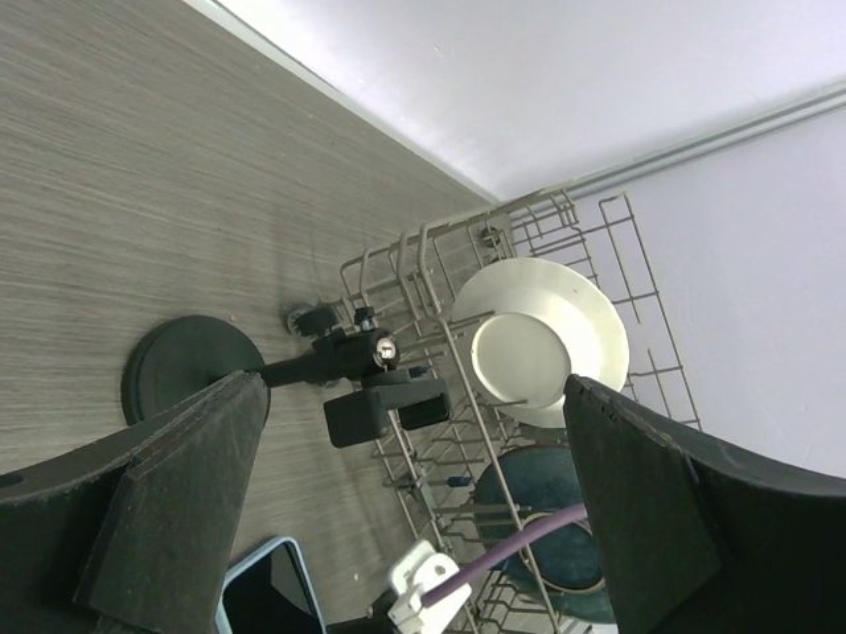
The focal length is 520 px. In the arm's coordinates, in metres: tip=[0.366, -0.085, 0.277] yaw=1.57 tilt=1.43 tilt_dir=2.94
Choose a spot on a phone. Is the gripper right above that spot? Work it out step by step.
Phone: at (269, 593)
Going straight down, the gripper lands at: (35, 474)
Error right in the picture ≈ 0.170 m
Error up in the picture ≈ -0.064 m
Picture right, in the arm's axes = (cos(yaw), sin(yaw)) = (cos(1.57), sin(1.57)) = (0.001, 1.000)
Picture up, in the arm's axes = (-sin(yaw), cos(yaw)) = (-1.000, 0.001)
Move = error right × picture right + error up × picture up = 0.170 × (0.001, 1.000) + (-0.064) × (-1.000, 0.001) = (0.064, 0.170) m
New position = tip + move = (0.366, -0.085) + (0.064, 0.170) = (0.430, 0.085) m
Length of the move = √(0.064² + 0.170²) = 0.182 m
Lined up (within 0.02 m)? 0.182 ≥ 0.02, so no
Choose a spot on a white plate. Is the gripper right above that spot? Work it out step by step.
White plate: at (553, 329)
Going straight down, the gripper lands at: (35, 474)
Error right in the picture ≈ 0.347 m
Error up in the picture ≈ 0.169 m
Picture right, in the arm's axes = (cos(yaw), sin(yaw)) = (cos(1.57), sin(1.57)) = (0.001, 1.000)
Picture up, in the arm's axes = (-sin(yaw), cos(yaw)) = (-1.000, 0.001)
Move = error right × picture right + error up × picture up = 0.347 × (0.001, 1.000) + 0.169 × (-1.000, 0.001) = (-0.169, 0.347) m
New position = tip + move = (0.366, -0.085) + (-0.169, 0.347) = (0.197, 0.262) m
Length of the move = √((-0.169)² + 0.347²) = 0.386 m
Lined up (within 0.02 m)? 0.386 ≥ 0.02, so no
